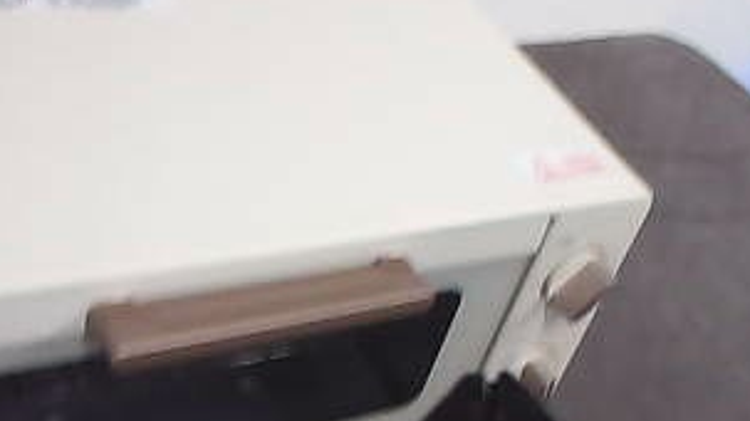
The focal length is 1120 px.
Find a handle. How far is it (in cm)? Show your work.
Location: (216, 320)
Opposite edges: (96, 341), (429, 287)
Span in pixels = √((429 − 96)² + (341 − 287)²) = 337 px
Real span ≈ 13.6 cm
Depth = focal length × real span / span in pixels = 1120 × 13.6 / 337 = 45.2 cm
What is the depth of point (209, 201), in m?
0.455
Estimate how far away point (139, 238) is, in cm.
42.5
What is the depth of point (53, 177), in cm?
43.7
